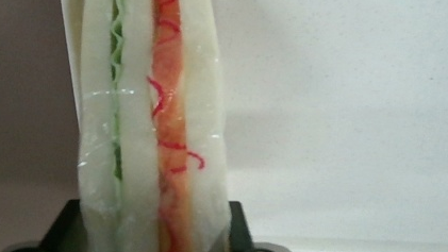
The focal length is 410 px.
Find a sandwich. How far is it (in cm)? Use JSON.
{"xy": [152, 123], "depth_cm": 13.5}
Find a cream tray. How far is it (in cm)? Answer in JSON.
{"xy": [324, 37], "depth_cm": 18.4}
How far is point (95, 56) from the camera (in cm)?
14.6
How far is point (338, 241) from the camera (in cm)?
23.8
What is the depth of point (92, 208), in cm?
13.3
